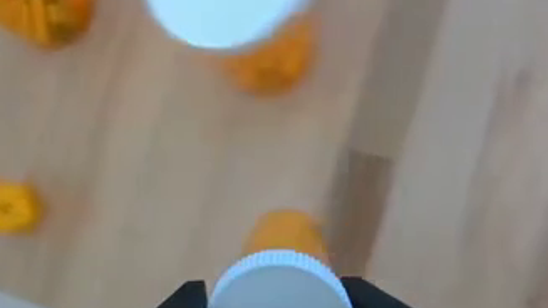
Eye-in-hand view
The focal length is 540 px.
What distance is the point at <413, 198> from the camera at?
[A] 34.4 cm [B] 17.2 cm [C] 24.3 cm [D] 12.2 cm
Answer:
[A] 34.4 cm
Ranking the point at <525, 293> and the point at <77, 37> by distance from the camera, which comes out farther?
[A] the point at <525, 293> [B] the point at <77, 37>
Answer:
[A] the point at <525, 293>
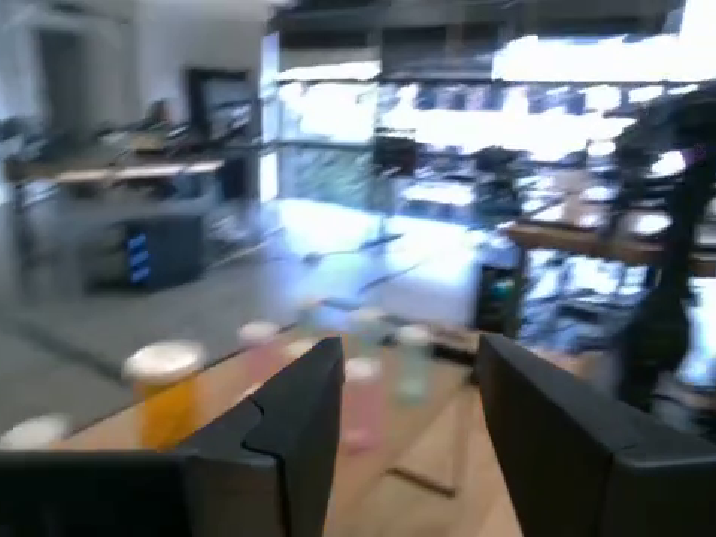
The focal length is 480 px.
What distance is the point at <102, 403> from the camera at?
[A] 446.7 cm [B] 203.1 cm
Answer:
[B] 203.1 cm
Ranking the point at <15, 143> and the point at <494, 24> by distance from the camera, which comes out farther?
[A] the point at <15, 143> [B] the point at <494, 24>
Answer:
[B] the point at <494, 24>
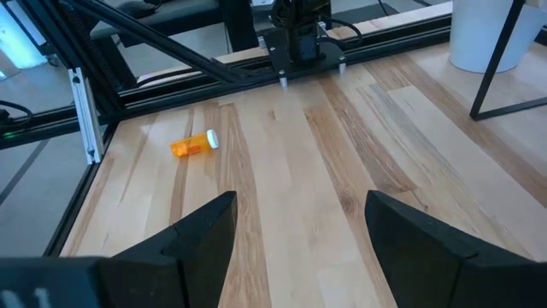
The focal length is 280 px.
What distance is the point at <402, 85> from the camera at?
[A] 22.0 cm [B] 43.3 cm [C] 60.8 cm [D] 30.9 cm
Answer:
[B] 43.3 cm
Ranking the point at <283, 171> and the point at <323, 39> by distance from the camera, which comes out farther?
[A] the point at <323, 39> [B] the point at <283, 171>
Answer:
[A] the point at <323, 39>
